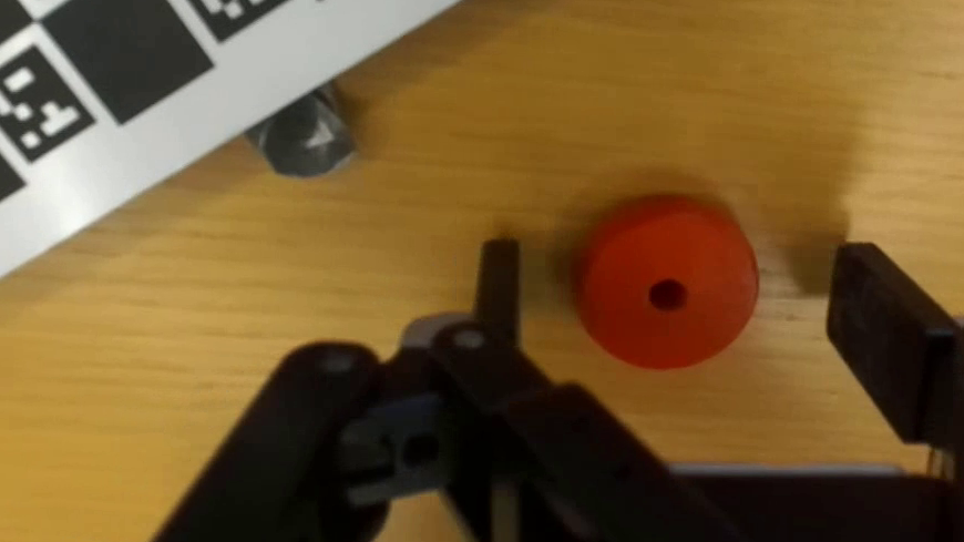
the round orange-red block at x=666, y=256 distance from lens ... 0.157 m
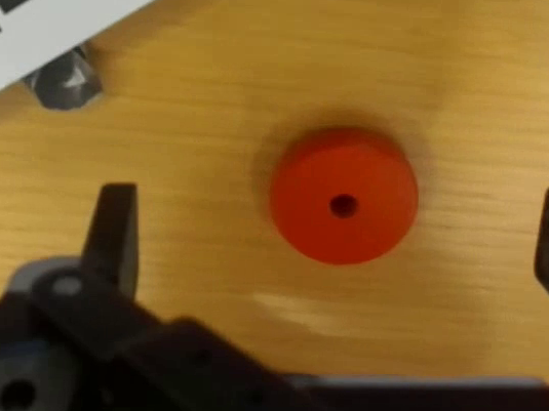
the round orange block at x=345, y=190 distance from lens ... 0.187 m
